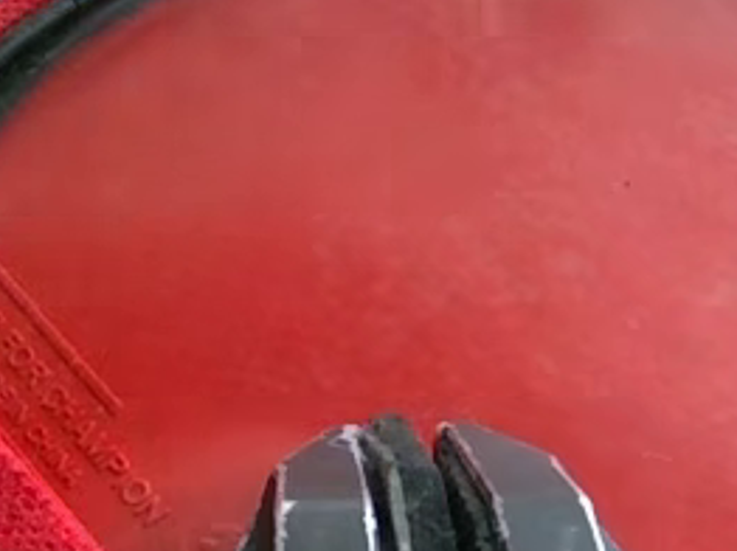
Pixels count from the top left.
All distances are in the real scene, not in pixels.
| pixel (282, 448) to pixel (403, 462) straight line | 23 mm. |
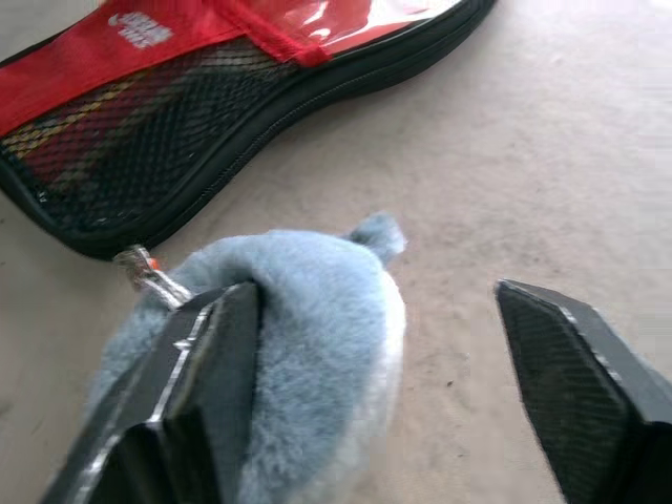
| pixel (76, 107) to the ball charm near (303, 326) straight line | 141 mm. |
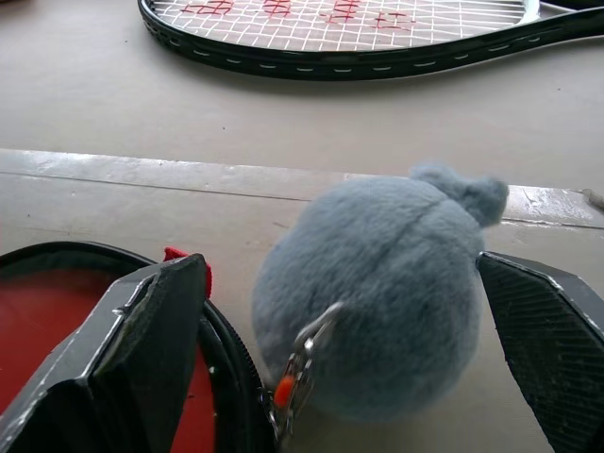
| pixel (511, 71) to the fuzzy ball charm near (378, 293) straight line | 242 mm. |
